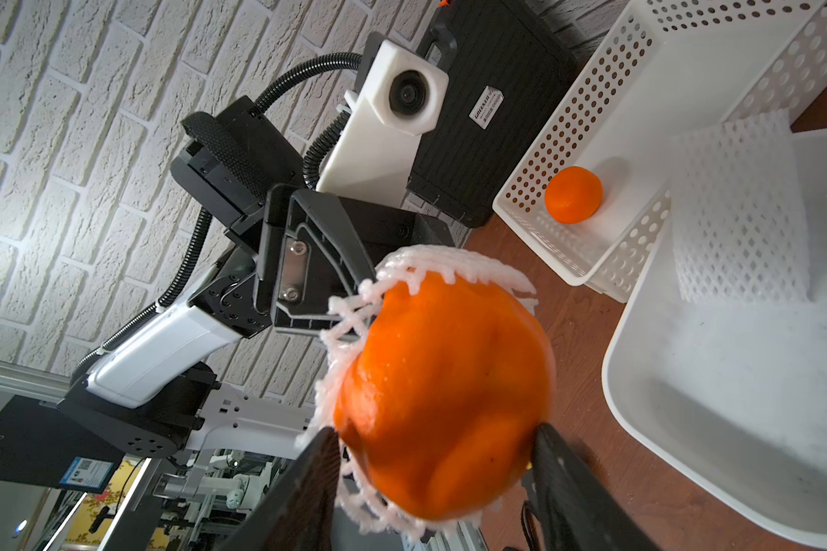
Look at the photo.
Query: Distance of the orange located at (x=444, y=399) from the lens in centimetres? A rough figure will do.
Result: 8cm
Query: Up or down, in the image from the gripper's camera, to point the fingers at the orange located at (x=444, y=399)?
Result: up
